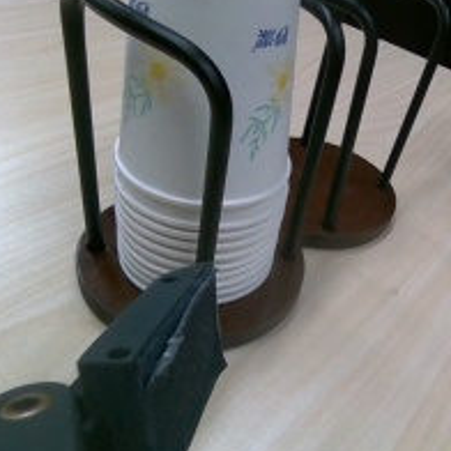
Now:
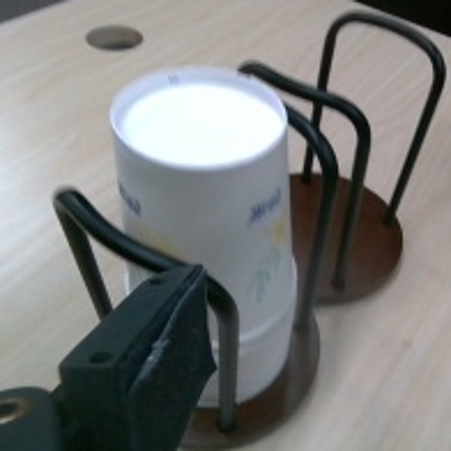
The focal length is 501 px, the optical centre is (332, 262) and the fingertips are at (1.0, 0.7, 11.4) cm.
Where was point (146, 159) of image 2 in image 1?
out of view
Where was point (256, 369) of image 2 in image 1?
[237, 263]
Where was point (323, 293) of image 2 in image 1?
[311, 231]
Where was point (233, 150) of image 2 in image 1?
out of view
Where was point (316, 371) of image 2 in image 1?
[297, 294]
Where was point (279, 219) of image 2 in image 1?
[284, 64]
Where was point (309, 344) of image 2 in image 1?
[293, 271]
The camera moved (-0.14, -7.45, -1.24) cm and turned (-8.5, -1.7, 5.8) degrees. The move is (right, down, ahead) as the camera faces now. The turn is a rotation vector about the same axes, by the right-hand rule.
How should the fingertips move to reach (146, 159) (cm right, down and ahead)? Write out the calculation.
Same point in image 1: out of view, so can't triangulate
Depth by eye ≈ 14.1 cm
Right of the camera = (x - centre x) * depth / focal length = (146 - 332) * 14.1 / 501 = -5.2 cm
Down from the camera = (y - centre y) * depth / focal length = (159 - 262) * 14.1 / 501 = -2.9 cm
Offset = (right, down, depth) - fingertips = (-5.2, -2.9, 14.1) - (1.0, 0.7, 11.4) = (-6.2, -3.6, 2.7) cm
Would closing now pinch that exact spot? no
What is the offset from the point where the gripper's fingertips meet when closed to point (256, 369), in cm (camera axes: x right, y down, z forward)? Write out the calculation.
Same point in image 1: (237, 263)
Lens distortion: small
Corrected for the turn = (237, 263) rotated by (8.5, 1.7, -5.8) degrees = (248, 197)
Shift in y = 197 - 369 = -172 px
Pixels from centre = 197 - 262 = -65 px
Depth = (focal length * move down - pixels from centre * move ahead) / shift = (501 * (-7.45) - (-65) * (-1.24)) / (-172) = (-3732.45 - 80.6) / (-172) = -3813.05 / (-172) = 22.2 cm
Right of the camera = (x - centre x) * depth / focal length = (256 - 332) * 22.2 / 501 = -3.4 cm
Down from the camera = (y - centre y) * depth / focal length = (369 - 262) * 22.2 / 501 = 4.7 cm
Offset = (right, down, depth) - fingertips = (-3.4, 4.7, 22.2) - (1.0, 0.7, 11.4) = (-4.4, 4.0, 10.8) cm
Would closing now pinch that exact spot? no
